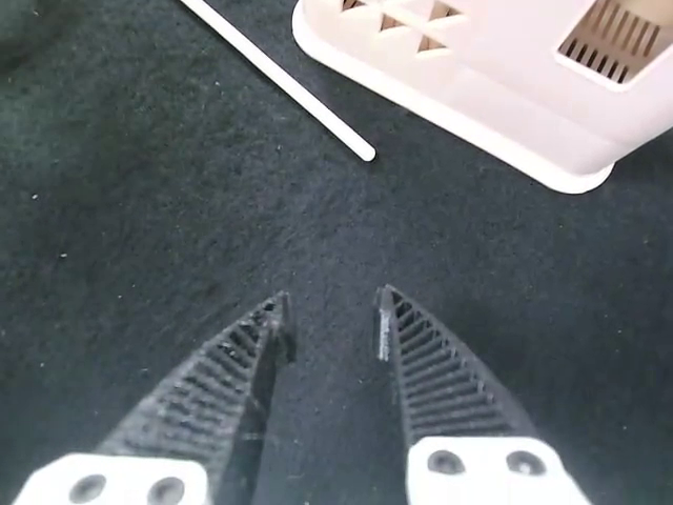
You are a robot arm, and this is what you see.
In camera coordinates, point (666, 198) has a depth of 188 mm.
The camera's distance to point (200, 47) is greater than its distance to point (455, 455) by 113 mm.
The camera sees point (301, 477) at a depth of 155 mm.
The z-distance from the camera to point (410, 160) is 186 mm.
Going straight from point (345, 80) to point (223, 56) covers 50 mm.
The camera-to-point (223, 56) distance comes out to 192 mm.
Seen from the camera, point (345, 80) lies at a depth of 193 mm.
